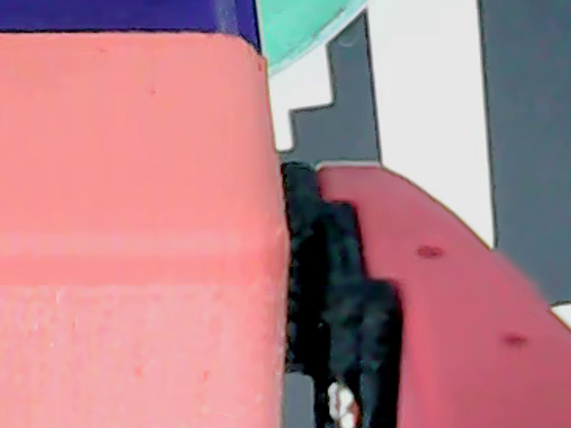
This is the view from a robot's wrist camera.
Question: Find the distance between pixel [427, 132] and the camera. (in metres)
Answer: about 0.10 metres

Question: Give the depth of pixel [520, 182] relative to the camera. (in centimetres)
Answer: about 10 centimetres

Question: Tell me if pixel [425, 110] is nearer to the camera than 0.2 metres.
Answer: yep

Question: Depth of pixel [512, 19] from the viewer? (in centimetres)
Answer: about 9 centimetres

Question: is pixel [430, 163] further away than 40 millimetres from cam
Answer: yep

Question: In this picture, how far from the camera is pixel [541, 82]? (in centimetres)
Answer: about 9 centimetres

